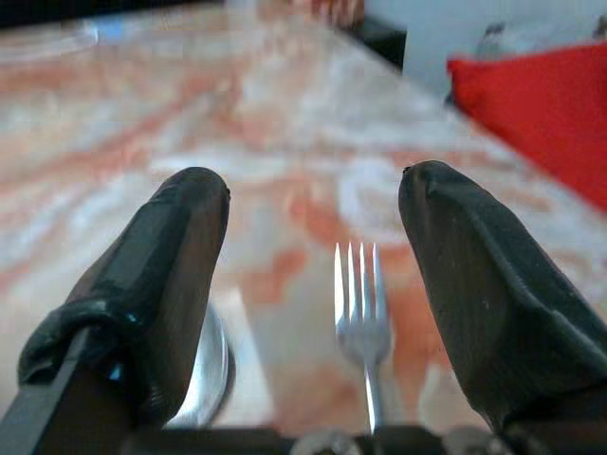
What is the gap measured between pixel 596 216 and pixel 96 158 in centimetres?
33.4

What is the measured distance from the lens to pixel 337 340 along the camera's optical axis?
6.48 inches

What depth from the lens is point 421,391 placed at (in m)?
0.15

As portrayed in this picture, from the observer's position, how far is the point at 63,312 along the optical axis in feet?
0.20

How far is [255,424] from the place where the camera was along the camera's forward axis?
140mm

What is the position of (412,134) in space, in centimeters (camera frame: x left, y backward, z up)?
(-8.5, -29.2, 6.8)

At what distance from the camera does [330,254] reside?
0.20 m

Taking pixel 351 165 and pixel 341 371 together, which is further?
pixel 351 165

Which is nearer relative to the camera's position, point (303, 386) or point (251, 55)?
point (303, 386)

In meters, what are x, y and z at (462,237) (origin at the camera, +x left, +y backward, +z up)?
(-0.029, -0.069, -0.003)

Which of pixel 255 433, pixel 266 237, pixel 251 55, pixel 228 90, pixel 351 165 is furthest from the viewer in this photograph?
pixel 251 55

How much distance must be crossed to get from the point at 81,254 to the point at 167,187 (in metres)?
0.16

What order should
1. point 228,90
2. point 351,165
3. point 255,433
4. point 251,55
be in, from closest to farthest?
point 255,433 → point 351,165 → point 228,90 → point 251,55

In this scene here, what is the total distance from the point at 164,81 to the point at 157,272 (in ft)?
1.27

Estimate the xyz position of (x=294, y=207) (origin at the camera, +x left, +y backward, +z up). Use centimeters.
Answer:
(0.5, -23.3, 1.0)

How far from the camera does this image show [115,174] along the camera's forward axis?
0.27m

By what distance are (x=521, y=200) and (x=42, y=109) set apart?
1.342 ft

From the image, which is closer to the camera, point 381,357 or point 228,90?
point 381,357

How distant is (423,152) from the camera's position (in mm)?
273

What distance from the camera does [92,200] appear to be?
0.809 ft

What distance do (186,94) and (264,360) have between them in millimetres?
293

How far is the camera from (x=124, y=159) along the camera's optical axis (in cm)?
28.2

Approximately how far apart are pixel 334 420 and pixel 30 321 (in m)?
0.15
